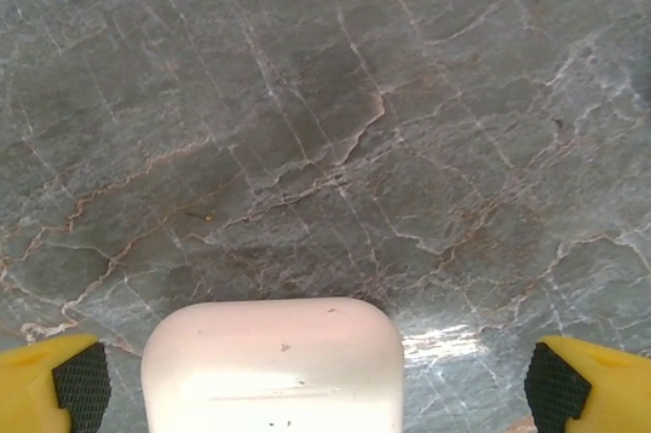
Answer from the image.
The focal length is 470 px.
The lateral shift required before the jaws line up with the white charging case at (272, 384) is 10 mm left.
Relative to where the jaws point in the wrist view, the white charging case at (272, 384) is 11 mm down.
